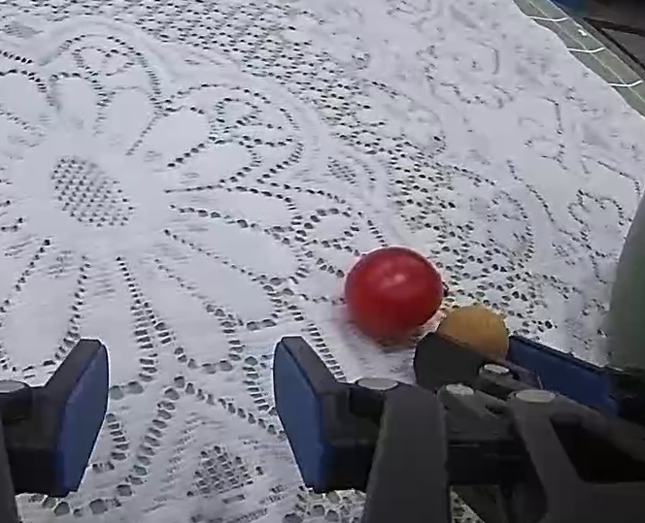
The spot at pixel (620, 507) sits 2.8 inches from the camera.
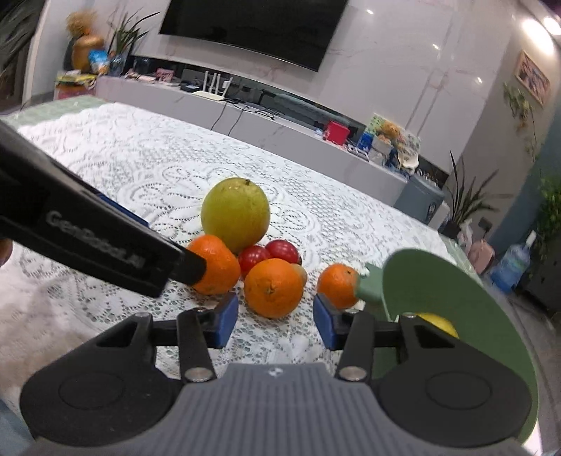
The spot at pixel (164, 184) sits 12.0 inches from the camera.
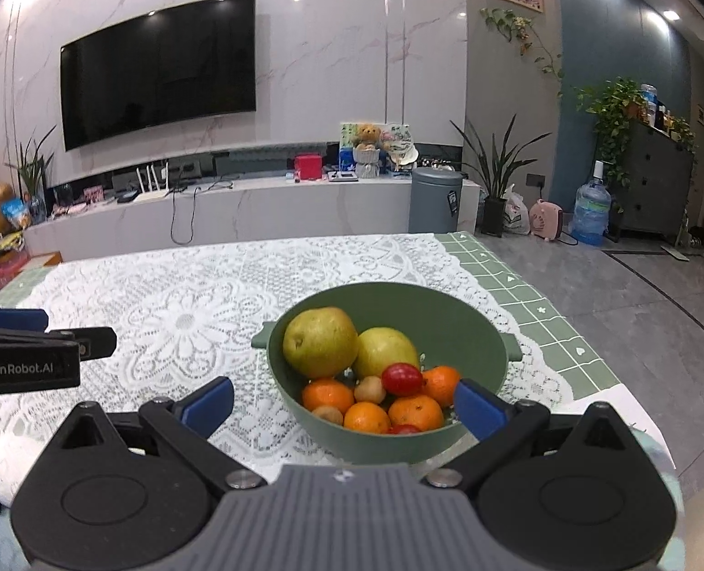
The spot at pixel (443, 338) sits 13.4 inches from the camera.
